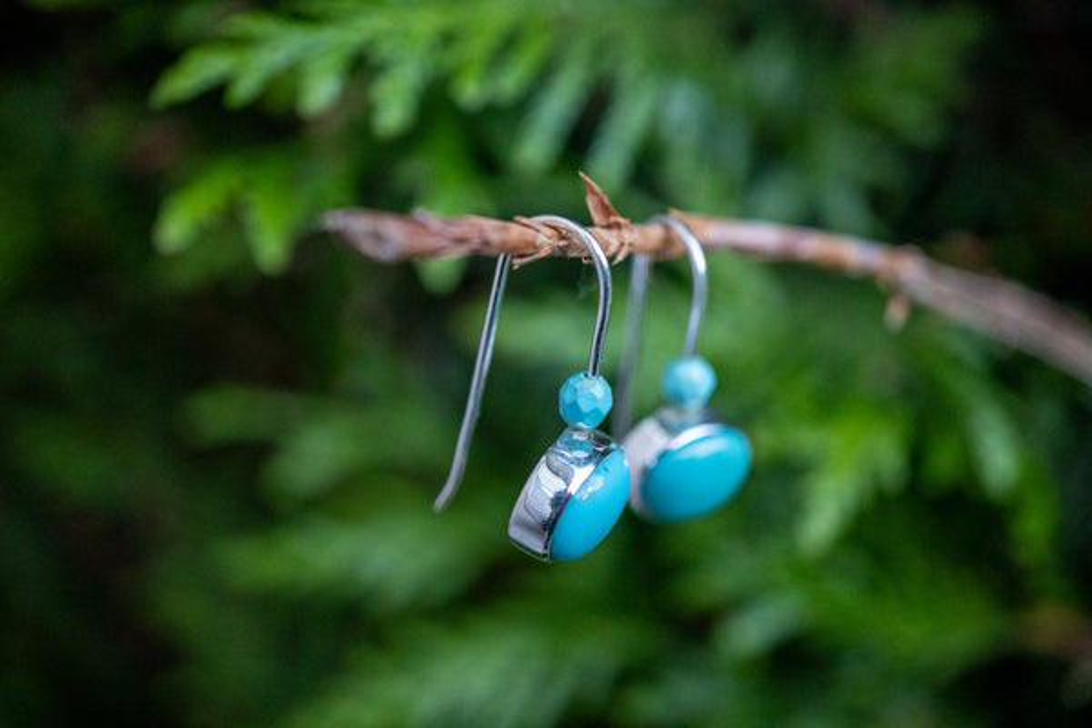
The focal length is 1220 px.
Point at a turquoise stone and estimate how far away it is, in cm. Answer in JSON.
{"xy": [592, 510], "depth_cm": 10.0}
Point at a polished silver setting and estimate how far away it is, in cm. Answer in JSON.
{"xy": [556, 486], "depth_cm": 9.9}
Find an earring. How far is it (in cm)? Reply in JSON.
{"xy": [576, 455], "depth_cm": 10.1}
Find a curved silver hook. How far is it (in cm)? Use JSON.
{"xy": [492, 335], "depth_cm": 10.7}
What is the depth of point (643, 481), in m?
0.115
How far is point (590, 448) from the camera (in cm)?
10.2
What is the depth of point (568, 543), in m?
0.100
